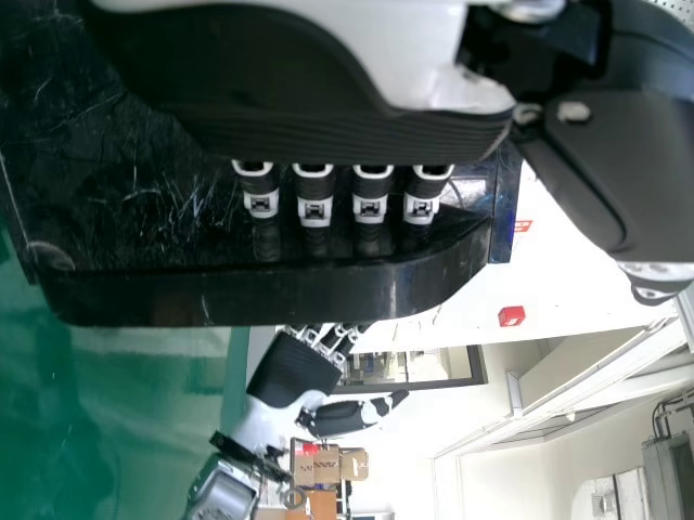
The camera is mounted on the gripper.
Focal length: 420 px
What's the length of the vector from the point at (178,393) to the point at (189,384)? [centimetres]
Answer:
3.9
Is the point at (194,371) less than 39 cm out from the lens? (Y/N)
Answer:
N
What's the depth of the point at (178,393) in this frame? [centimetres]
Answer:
45.0
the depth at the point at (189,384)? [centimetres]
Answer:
48.8
